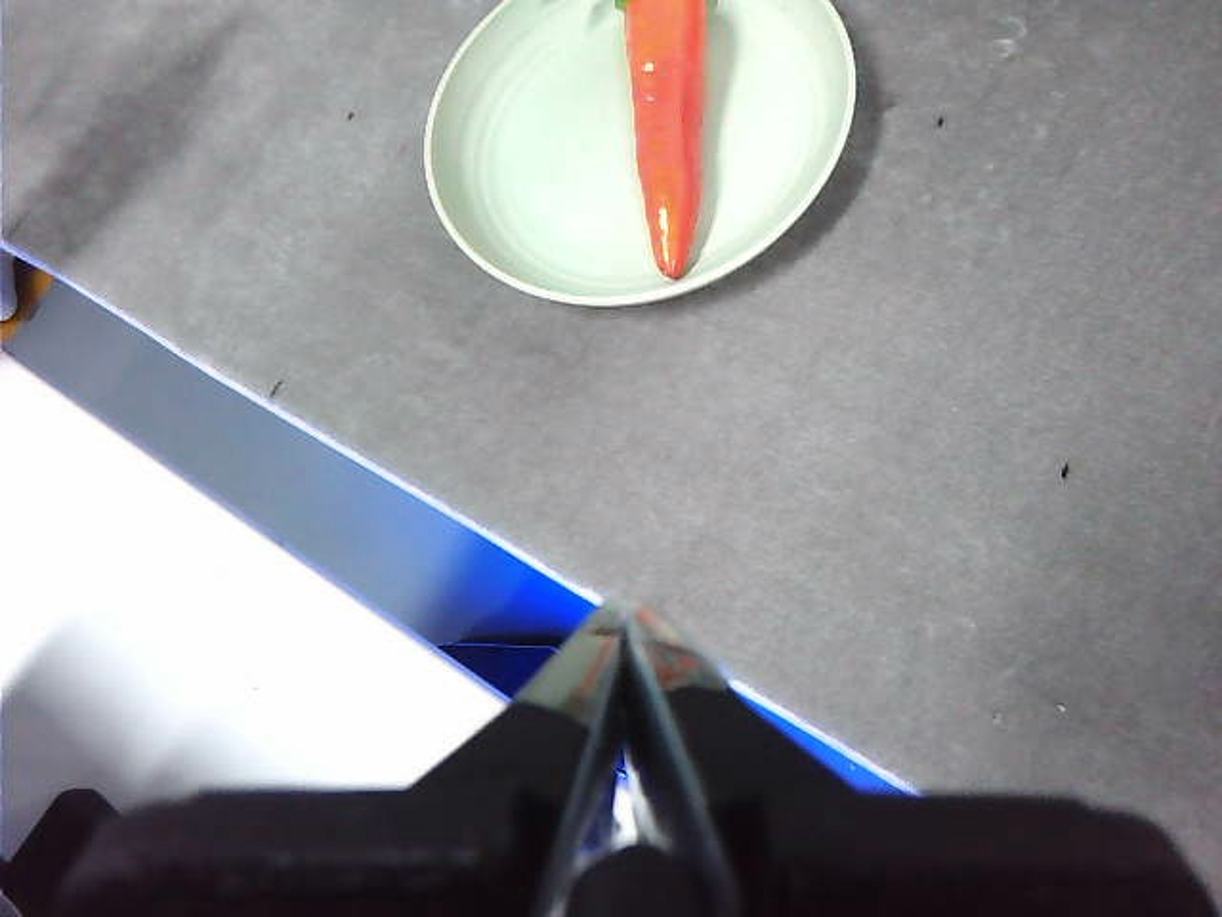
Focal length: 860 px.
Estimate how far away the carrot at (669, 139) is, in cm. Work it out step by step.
Real size ~ 2.9 cm
Edge pixels: (636, 139), (701, 139)
Size in pixels = 701 - 636 = 65 px
Distance = focal length * real size / size in pixels = 860 * 2.9 / 65 = 38.4 cm
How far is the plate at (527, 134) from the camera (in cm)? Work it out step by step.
Real size ~ 19.1 cm
Edge pixels: (424, 152), (839, 152)
Size in pixels = 839 - 424 = 415 px
Distance = focal length * real size / size in pixels = 860 * 19.1 / 415 = 39.6 cm
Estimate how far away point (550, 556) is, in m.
0.357
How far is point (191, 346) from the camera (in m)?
0.433
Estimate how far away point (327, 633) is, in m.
0.374
